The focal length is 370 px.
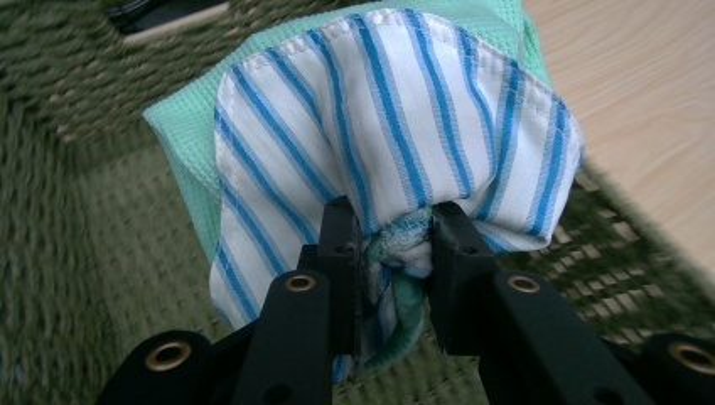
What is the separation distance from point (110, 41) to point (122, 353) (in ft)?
0.682

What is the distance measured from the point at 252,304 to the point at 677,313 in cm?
16.5

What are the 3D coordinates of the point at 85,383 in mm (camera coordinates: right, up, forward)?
(-145, -96, 193)

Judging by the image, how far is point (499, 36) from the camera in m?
0.118

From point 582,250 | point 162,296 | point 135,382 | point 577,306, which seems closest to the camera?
point 135,382

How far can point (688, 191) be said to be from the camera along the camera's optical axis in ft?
0.931

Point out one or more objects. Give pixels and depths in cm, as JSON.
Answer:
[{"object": "blue-and-white striped cloth", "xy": [397, 127], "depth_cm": 8.9}, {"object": "mint-green cloth", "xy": [181, 127], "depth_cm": 12.0}]

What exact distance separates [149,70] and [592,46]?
0.403 metres

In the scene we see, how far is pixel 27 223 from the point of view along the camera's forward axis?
0.673 feet

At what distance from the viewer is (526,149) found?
0.314ft

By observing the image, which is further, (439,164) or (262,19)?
(262,19)

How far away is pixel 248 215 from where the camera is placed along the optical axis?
0.109m

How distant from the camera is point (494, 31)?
0.119 meters

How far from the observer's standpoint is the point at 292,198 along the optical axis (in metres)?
0.108

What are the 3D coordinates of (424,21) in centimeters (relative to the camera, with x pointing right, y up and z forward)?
(1.7, 4.7, 9.4)

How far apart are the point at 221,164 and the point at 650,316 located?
187mm

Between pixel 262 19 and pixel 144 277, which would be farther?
pixel 262 19

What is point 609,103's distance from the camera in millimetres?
325
